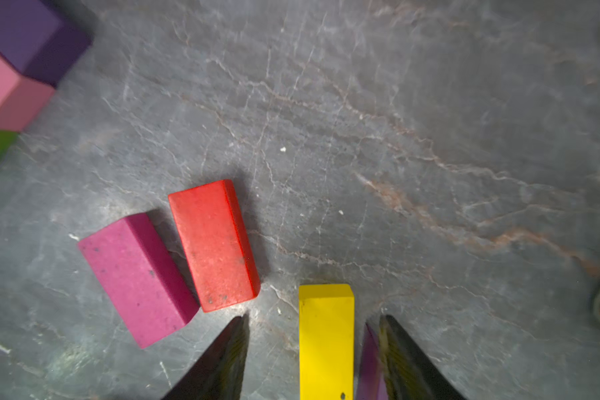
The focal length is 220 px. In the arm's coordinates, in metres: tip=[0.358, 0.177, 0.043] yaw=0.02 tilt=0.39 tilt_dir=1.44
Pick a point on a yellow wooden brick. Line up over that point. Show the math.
Yellow wooden brick: at (327, 304)
Where the gripper would land: (312, 298)
Offset right in the image ≈ 0.009 m
Offset up in the image ≈ -0.003 m
Image right, in the arm's axes = (cos(yaw), sin(yaw)) = (cos(0.02), sin(0.02)) = (1.000, 0.020)
Image up, in the arm's axes = (-sin(yaw), cos(yaw)) = (-0.020, 1.000)
Move = offset right * image right + offset up * image up = 0.009 * (1.000, 0.020) + (-0.003) * (-0.020, 1.000) = (0.009, -0.003) m
New position = tip + move = (0.358, 0.177) + (0.009, -0.003) = (0.367, 0.174) m
Distance to move = sqrt(0.009^2 + (-0.003)^2) = 0.009 m
Already lined up (within 0.02 m)? 0.009 < 0.02, so yes
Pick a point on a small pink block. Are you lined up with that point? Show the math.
Small pink block: at (125, 253)
Where the gripper would land: (312, 298)
Offset right in the image ≈ -0.095 m
Offset up in the image ≈ 0.024 m
Image right, in the arm's axes = (cos(yaw), sin(yaw)) = (cos(0.02), sin(0.02)) = (1.000, 0.020)
Image up, in the arm's axes = (-sin(yaw), cos(yaw)) = (-0.020, 1.000)
Move = offset right * image right + offset up * image up = -0.095 * (1.000, 0.020) + 0.024 * (-0.020, 1.000) = (-0.095, 0.022) m
New position = tip + move = (0.358, 0.177) + (-0.095, 0.022) = (0.263, 0.199) m
Distance to move = sqrt((-0.095)^2 + 0.022^2) = 0.098 m
Lined up (within 0.02 m)? 0.098 >= 0.02, so no
